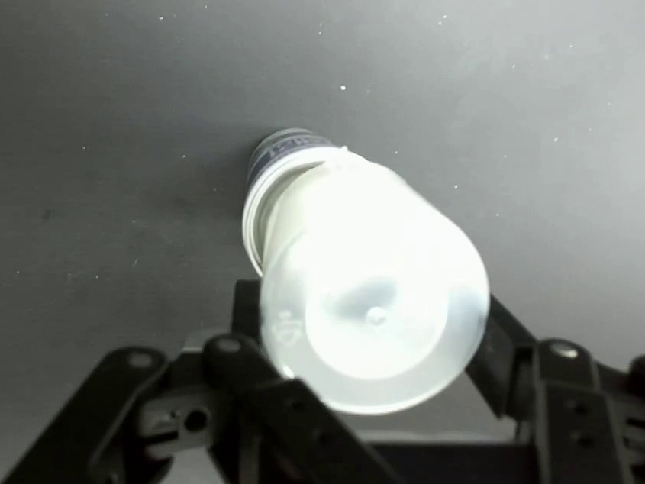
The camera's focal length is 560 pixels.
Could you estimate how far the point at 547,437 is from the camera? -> Roughly 9.2 cm
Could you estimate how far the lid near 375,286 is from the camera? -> Roughly 13.8 cm
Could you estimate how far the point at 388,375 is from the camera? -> Roughly 14.6 cm
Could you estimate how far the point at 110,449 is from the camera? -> Roughly 8.8 cm
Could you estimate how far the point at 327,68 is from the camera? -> Roughly 36.3 cm
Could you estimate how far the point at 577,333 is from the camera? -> Roughly 43.5 cm
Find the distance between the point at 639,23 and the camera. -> Roughly 38.1 cm
